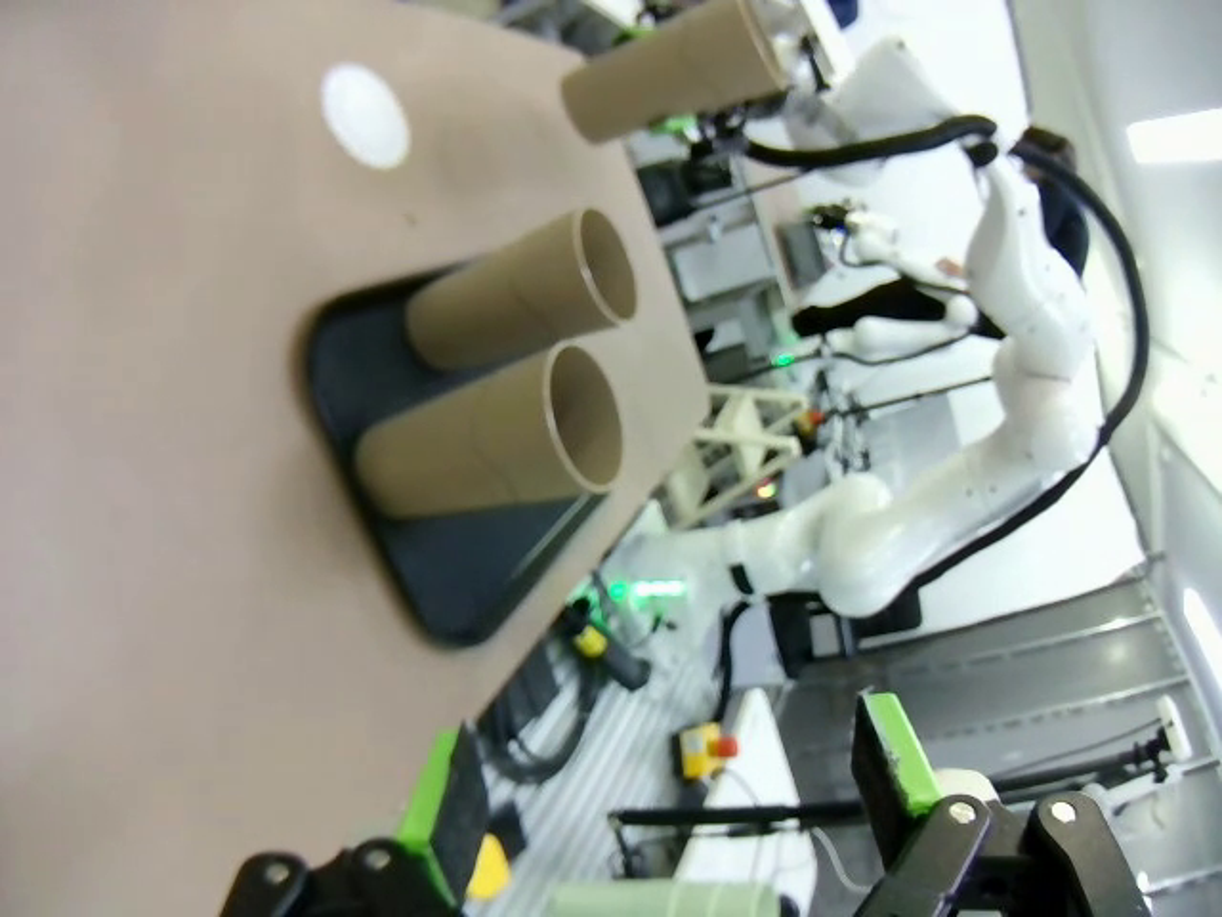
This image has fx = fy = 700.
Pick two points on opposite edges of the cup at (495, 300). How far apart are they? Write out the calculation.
True size: about 16.8 cm
Endpoints: (408, 330), (627, 257)
Size in pixels = sqrt((627 - 408)^2 + (330 - 257)^2) = 231 px
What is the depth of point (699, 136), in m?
0.497
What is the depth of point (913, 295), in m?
2.215
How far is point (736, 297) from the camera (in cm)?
233.1
